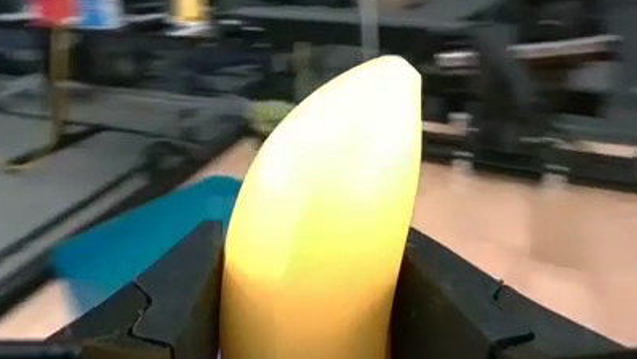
Looking through the camera, the banana at pixel (320, 247) is about 3.1 inches away.
Looking through the camera, point (103, 125) is about 131.4 inches away.
Looking through the camera, point (333, 129) is about 3.3 inches away.
Looking through the camera, point (277, 343) is about 3.2 inches away.
Looking through the camera, point (407, 37) is about 38.7 inches away.
Looking through the camera, point (370, 84) is about 3.4 inches away.
The depth at point (264, 217) is 3.3 inches.
In camera coordinates, point (442, 194) has a depth of 24.8 inches.
